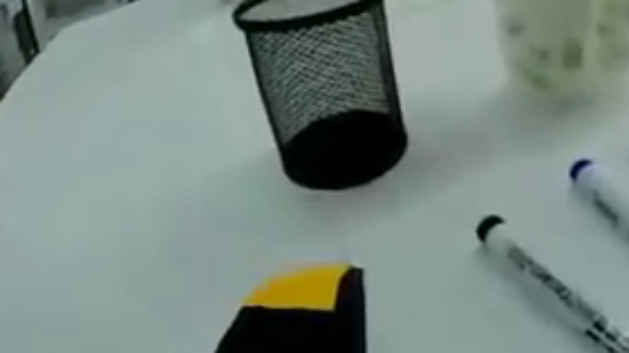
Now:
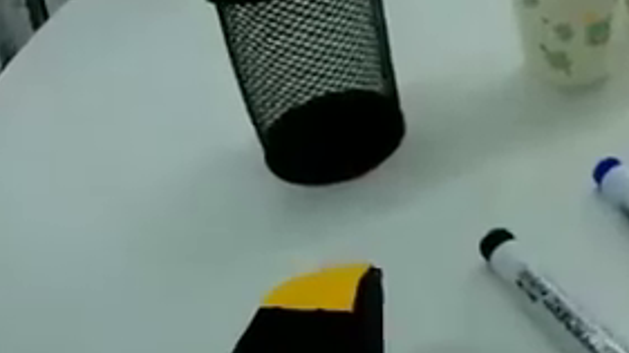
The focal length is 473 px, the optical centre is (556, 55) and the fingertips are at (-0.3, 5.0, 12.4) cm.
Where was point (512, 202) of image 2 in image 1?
[501, 197]
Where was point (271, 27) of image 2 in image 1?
[295, 53]
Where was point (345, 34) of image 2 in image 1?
[357, 59]
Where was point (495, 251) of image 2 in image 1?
[489, 233]
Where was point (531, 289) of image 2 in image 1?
[520, 260]
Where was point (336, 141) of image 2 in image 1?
[346, 153]
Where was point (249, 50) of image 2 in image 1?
[275, 73]
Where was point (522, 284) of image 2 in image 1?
[512, 257]
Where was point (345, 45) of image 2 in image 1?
[356, 69]
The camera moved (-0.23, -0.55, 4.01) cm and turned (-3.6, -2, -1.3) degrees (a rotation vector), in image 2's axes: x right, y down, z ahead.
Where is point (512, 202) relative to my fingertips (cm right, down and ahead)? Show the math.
Match in image 1: (501, 197)
Lens distortion: small
With the camera's turn undone = (501, 197) rotated by (3.6, 2, 1.3) degrees = (516, 164)
Parallax in y = 164 − 202 = -38 px
Pixels from centre = 164 − 55 = 109 px
Depth = (focal length × move down − pixels from centre × move ahead) ÷ parallax = (473 × (-0.55) − 109 × 4.01) ÷ (-38) = (-260.15 − 437.09) ÷ (-38) = -697.24 ÷ (-38) = 18.3 cm
Right of the camera ≈ -1.8 cm
Down from the camera ≈ 5.9 cm
Offset = (right, down, depth) − fingertips = (-1.8, 5.9, 18.3) − (-0.3, 5.0, 12.4) = (-1.5, 0.9, 5.9) cm
Between the fingers? no
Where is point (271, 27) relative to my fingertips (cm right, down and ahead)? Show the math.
Match in image 1: (295, 53)
Lens distortion: too large to triangulate
Depth by eye ≈ 16.1 cm
Right of the camera ≈ -11.1 cm
Down from the camera ≈ -1.1 cm
Offset = (right, down, depth) − fingertips = (-11.1, -1.1, 16.1) − (-0.3, 5.0, 12.4) = (-10.8, -6.1, 3.7) cm
Between the fingers? no
